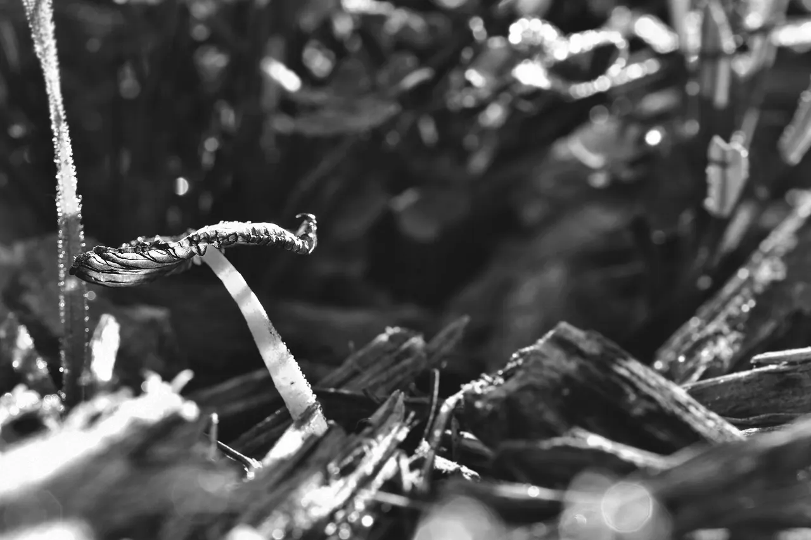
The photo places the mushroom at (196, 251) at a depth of 10cm.
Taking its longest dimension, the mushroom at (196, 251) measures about 3cm.
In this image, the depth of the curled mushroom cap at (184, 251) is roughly 10cm.
